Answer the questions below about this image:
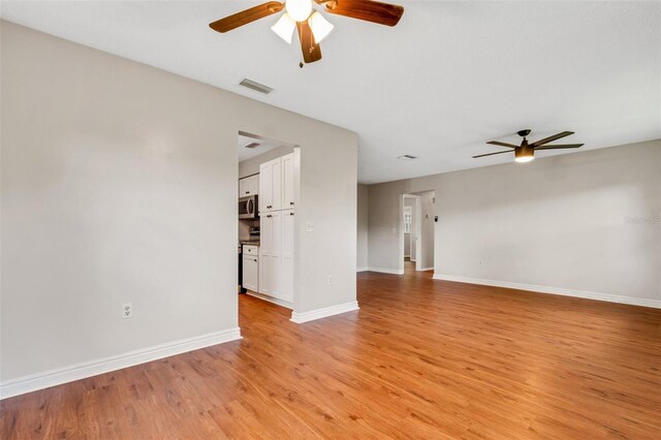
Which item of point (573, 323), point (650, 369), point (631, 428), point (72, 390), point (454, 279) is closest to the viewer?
point (631, 428)

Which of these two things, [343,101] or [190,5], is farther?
[343,101]

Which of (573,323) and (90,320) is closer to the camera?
(90,320)

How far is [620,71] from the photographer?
2566 millimetres

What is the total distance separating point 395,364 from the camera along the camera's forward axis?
253 cm

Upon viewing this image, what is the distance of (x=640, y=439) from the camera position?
163 cm

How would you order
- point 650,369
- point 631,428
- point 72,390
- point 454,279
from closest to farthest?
1. point 631,428
2. point 72,390
3. point 650,369
4. point 454,279

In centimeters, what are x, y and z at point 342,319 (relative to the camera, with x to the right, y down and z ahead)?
(15, 125, 377)

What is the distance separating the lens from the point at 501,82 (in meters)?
2.78

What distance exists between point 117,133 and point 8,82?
0.65 metres

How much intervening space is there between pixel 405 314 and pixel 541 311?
1.99m

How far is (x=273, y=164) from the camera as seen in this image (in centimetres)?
451

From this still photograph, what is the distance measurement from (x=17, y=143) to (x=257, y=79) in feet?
5.96

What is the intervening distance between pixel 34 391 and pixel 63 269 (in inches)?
32.9

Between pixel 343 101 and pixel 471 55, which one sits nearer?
pixel 471 55

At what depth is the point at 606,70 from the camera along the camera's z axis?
8.36 feet

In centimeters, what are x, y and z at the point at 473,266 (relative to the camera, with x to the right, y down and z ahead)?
(311, 102, 651)

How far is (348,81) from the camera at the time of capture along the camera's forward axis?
2.80 metres

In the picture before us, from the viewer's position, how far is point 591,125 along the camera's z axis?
12.7 feet

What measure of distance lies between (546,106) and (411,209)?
8522 millimetres

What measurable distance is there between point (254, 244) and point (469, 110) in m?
3.66

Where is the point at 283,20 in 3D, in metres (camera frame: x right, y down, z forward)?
(-0.27, -1.13, 1.69)

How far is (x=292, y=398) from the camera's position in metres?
2.01
